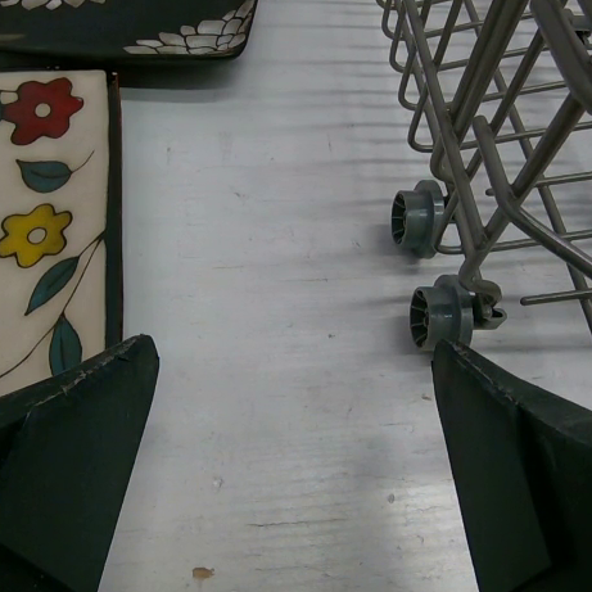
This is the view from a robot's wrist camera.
> How far is the cream floral square plate near x=16, y=269 from where the fingertips are in centimetres?
roughly 13.8 cm
> How far is the black floral square plate near x=109, y=21 from where the fingertips are in centimetres?
roughly 27.2 cm
